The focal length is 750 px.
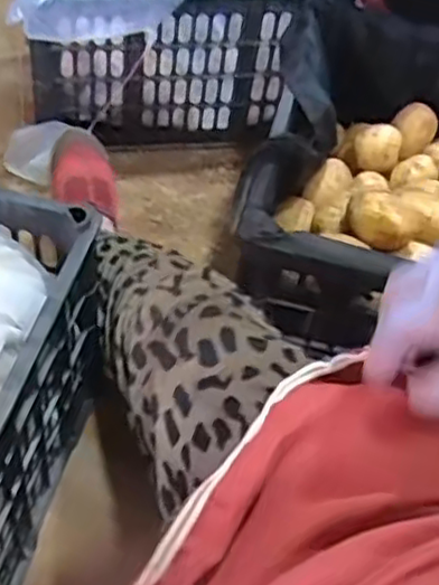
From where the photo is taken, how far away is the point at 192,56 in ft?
3.535

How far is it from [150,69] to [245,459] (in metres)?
0.760

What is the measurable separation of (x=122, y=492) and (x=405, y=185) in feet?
1.642

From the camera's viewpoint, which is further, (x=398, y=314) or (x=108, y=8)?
(x=108, y=8)

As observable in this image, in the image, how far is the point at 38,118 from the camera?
1.134 m

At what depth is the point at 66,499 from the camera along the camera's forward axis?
817 mm

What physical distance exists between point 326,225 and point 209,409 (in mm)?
403

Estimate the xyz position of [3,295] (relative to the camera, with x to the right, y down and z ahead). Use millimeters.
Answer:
(-193, 3, 658)

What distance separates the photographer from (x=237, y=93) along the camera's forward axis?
1148 millimetres

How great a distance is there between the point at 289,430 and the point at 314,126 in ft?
1.470

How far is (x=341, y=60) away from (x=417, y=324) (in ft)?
2.179

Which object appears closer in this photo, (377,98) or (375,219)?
(375,219)

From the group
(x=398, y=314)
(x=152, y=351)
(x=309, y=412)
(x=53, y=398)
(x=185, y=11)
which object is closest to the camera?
(x=398, y=314)

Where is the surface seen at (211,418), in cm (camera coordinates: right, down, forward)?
(-0.6, 8.9, 53.6)

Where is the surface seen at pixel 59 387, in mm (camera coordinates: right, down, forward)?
(-159, 95, 740)

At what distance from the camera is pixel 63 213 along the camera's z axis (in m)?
0.713

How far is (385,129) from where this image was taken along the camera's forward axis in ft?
3.184

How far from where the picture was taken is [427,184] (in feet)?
3.056

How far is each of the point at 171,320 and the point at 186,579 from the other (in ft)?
0.764

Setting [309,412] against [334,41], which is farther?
[334,41]

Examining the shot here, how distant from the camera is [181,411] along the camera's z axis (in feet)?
1.839

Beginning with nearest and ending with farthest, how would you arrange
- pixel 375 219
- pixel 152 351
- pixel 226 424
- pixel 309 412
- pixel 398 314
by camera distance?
pixel 398 314 → pixel 309 412 → pixel 226 424 → pixel 152 351 → pixel 375 219

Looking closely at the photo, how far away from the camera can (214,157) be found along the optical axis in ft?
3.855
